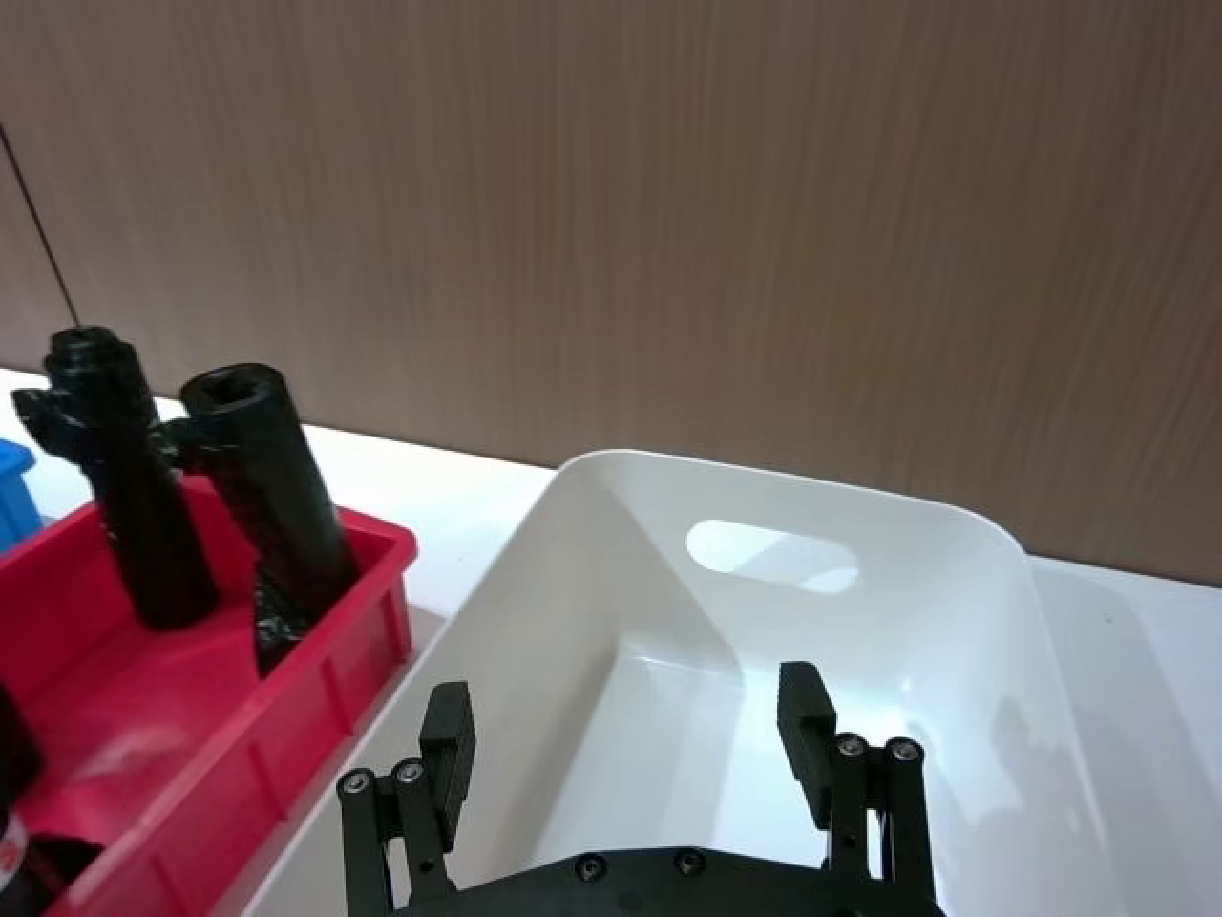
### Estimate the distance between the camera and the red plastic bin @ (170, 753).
Somewhere near 13.3 in.

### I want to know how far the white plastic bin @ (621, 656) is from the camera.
The camera is 15.5 in from the white plastic bin @ (621, 656).

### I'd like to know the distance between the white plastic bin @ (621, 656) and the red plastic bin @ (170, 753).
8.5 in or so.

